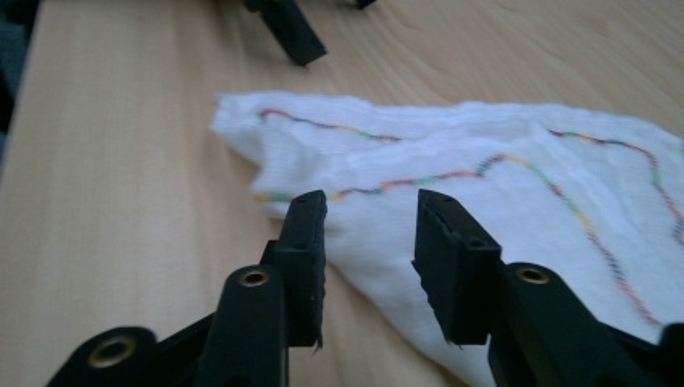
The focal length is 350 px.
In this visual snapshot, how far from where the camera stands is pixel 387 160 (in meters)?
0.184

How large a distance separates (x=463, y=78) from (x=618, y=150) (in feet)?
0.345

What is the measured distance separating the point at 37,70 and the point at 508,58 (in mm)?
308

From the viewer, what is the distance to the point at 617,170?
8.12 inches

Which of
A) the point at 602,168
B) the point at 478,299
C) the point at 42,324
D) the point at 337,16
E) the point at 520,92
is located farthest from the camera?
the point at 337,16

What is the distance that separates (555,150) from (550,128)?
0.021 metres

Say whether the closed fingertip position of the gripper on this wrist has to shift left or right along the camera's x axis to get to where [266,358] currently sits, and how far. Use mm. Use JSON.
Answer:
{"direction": "left", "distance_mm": 19}

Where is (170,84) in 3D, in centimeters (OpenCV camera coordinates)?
(-10.2, -6.5, 20.7)

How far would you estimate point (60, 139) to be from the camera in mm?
178

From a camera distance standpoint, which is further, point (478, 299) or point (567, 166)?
point (567, 166)

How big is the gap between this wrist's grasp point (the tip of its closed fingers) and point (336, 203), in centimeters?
5.2

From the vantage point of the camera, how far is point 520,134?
0.690ft

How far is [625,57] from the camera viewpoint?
27.5 centimetres

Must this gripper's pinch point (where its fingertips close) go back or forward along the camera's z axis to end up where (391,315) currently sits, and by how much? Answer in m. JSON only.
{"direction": "forward", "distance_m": 0.029}

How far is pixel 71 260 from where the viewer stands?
14.6 cm

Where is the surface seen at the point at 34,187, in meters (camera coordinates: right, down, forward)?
(-0.143, -0.002, 0.162)

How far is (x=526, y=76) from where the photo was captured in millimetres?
248

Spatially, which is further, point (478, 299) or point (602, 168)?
point (602, 168)

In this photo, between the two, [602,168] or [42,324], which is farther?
[602,168]

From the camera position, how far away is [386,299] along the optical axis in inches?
5.50

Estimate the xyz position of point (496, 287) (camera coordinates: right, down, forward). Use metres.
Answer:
(0.032, 0.019, 0.071)

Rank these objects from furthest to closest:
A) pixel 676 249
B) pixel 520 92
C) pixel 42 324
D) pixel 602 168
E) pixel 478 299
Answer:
pixel 520 92 > pixel 602 168 > pixel 676 249 > pixel 42 324 > pixel 478 299

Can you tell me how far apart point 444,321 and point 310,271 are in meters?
0.033

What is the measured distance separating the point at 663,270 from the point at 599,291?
42mm

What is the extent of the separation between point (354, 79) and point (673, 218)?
198mm

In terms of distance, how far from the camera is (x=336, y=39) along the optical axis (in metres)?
0.249

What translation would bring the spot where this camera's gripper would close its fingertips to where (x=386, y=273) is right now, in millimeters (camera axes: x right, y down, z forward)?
(9, 25, 26)
